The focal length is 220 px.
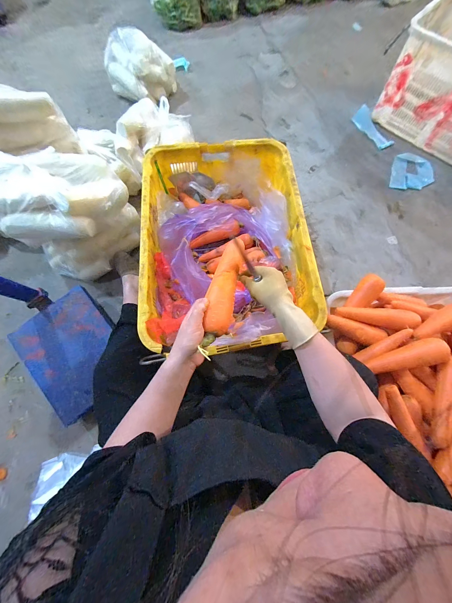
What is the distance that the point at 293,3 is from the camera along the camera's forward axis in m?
1.416

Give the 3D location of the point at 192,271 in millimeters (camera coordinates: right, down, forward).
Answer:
(-87, -76, 569)

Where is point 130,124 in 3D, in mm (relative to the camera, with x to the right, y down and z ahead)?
(-375, -693, 869)

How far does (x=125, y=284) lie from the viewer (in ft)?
2.749

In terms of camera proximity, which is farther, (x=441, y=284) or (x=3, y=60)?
(x=3, y=60)

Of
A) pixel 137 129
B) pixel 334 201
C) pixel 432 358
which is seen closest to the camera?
pixel 432 358

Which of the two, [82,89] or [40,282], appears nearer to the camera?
[40,282]

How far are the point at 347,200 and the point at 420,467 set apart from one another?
1.043m

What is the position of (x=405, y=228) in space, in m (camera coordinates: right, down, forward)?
(0.780, -0.319, 0.966)

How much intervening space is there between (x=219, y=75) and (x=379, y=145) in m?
0.971

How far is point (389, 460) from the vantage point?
0.294 meters

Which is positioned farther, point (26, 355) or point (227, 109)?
point (227, 109)

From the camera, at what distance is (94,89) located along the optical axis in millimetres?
1291

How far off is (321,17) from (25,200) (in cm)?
202.2

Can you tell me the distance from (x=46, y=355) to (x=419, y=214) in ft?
5.272

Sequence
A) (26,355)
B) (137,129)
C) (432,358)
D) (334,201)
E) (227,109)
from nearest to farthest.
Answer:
(432,358) → (26,355) → (137,129) → (334,201) → (227,109)

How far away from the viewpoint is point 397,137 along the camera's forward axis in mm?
1095

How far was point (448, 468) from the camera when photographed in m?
0.463

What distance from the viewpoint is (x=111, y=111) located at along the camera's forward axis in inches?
48.91

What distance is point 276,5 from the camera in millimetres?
1392

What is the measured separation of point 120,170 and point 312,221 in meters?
0.856

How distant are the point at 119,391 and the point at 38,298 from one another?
47.3 cm

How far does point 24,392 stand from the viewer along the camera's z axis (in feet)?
2.653
